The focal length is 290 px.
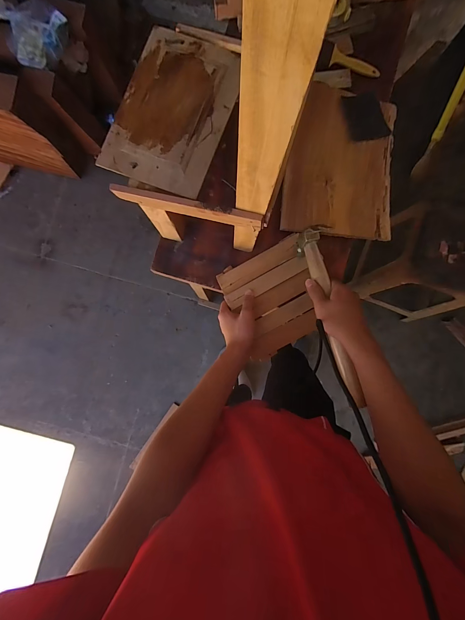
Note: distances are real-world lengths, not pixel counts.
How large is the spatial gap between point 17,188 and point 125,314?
842mm

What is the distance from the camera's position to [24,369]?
1434 mm

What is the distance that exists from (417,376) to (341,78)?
1.095 m

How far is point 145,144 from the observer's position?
390 millimetres

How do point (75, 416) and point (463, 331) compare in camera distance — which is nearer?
point (463, 331)

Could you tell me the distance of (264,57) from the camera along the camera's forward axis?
0.154 m

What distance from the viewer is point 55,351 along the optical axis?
4.770 ft

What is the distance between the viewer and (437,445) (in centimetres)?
36.4

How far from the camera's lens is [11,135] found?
46.75 inches

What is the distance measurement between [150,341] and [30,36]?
1273mm

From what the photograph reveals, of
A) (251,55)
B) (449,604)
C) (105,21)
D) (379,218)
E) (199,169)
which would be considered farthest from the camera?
(105,21)

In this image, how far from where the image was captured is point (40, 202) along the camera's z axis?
145.4 cm

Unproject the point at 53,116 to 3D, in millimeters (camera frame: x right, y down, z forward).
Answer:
(-734, -794, 1180)

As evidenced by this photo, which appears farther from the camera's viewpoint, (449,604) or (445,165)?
(445,165)

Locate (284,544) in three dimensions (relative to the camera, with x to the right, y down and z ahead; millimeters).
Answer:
(45, 205, 251)

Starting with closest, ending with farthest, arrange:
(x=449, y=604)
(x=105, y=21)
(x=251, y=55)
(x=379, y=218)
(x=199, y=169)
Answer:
(x=251, y=55) → (x=449, y=604) → (x=199, y=169) → (x=379, y=218) → (x=105, y=21)

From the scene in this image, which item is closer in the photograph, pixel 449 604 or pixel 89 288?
pixel 449 604

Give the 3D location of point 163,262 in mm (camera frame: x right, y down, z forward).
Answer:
(-149, -103, 617)

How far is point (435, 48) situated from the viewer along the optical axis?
1230mm

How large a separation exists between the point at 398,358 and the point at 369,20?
108.9 cm

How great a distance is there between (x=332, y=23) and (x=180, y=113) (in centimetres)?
49.4

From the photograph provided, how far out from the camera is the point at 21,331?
144.1cm

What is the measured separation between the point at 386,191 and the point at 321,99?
0.233m
